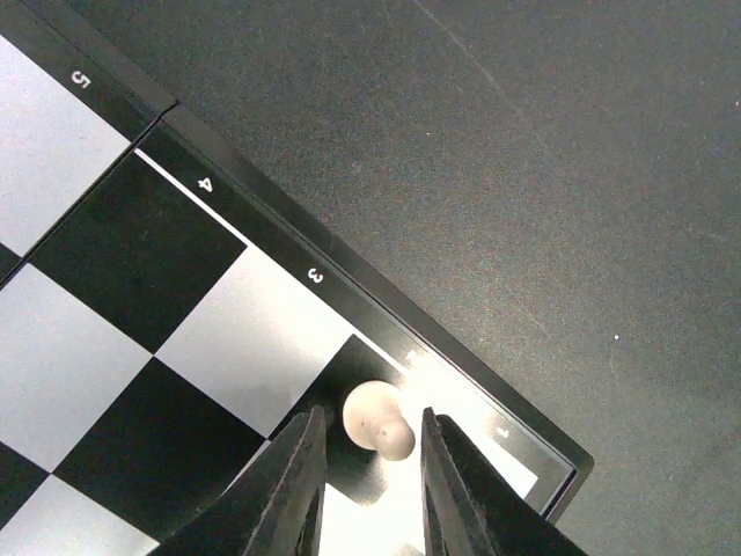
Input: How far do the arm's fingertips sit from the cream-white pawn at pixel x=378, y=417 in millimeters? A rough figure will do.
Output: 6
